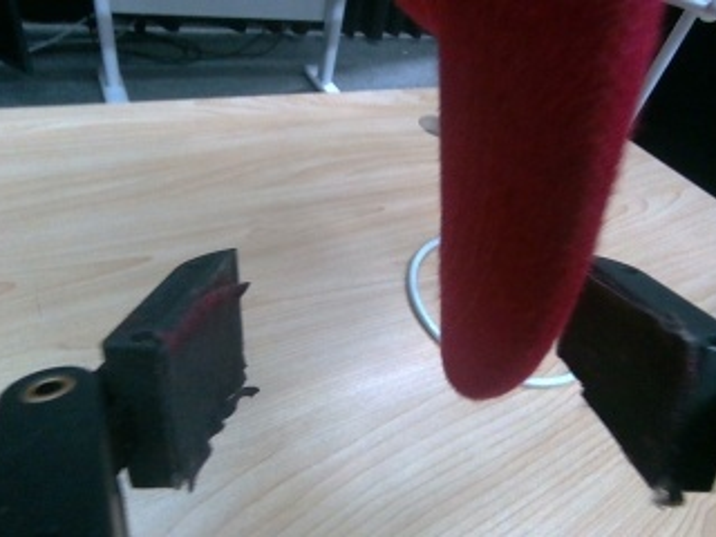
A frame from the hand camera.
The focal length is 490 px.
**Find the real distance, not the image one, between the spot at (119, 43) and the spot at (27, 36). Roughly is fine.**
284 mm

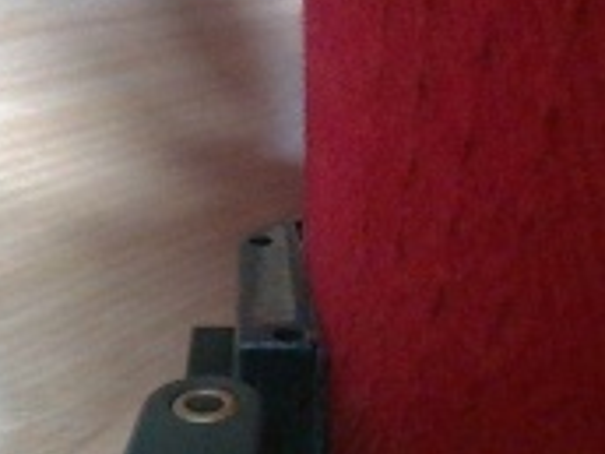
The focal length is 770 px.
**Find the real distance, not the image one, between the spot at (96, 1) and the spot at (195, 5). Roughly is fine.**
25 mm

